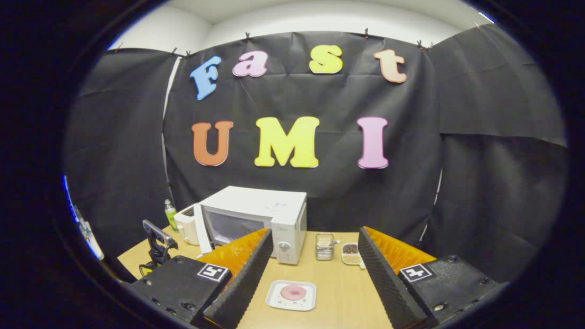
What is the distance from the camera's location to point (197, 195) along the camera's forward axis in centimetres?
103.4

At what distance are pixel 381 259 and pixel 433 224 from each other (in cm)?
100.7

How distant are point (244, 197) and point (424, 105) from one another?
105.8 cm

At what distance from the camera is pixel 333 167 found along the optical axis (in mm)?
855

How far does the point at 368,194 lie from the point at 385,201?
0.111m

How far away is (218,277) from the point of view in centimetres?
5.8

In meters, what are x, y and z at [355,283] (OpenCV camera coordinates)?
(0.203, 0.471, 0.409)

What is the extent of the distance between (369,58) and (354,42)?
160 millimetres

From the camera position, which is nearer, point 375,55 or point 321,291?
point 321,291

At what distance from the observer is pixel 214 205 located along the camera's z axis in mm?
593

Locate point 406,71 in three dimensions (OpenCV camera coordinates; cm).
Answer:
(62.1, -61.0, 64.0)

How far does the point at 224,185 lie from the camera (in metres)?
0.980

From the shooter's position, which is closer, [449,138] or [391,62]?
[449,138]

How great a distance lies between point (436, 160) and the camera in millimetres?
660

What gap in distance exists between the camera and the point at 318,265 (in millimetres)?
539

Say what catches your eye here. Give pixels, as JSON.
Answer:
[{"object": "white dish", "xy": [277, 301]}]

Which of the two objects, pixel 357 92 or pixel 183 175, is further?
pixel 183 175

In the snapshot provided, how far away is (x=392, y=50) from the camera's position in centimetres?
63.0
